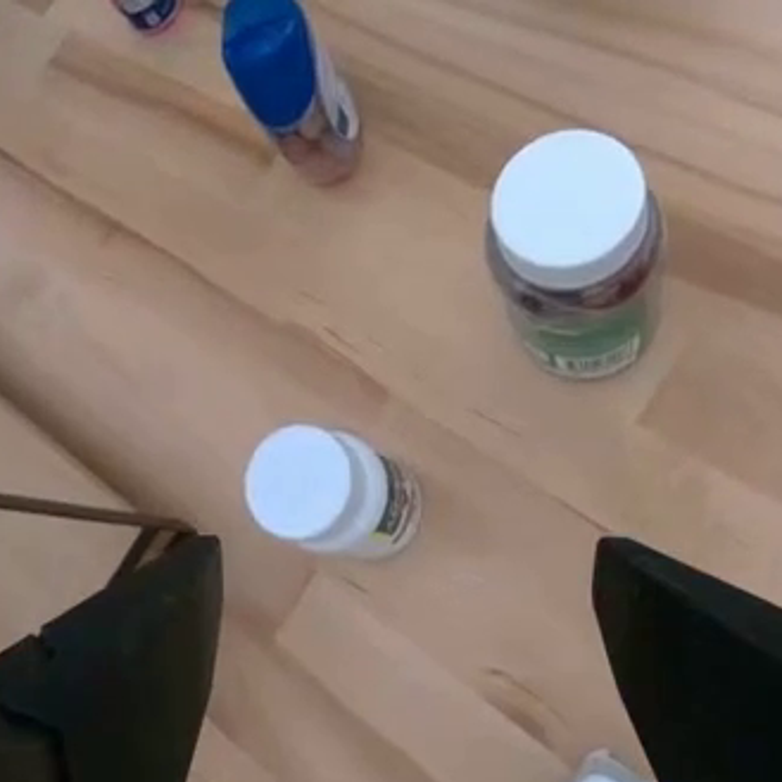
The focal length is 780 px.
Q1. If the picture were mirrored vertically, on which side of the white-capped green-label bottle at pixel (566, 250) would the blue-capped bottle at pixel (279, 72) show up, right or left?
a) right
b) left
A1. b) left

Q2. Counting pixel columns from the left edge, does the white-capped green-label bottle at pixel (566, 250) sit in a lower-numbered column than the small white bottle at pixel (326, 495)?
a) yes
b) no
A2. b) no

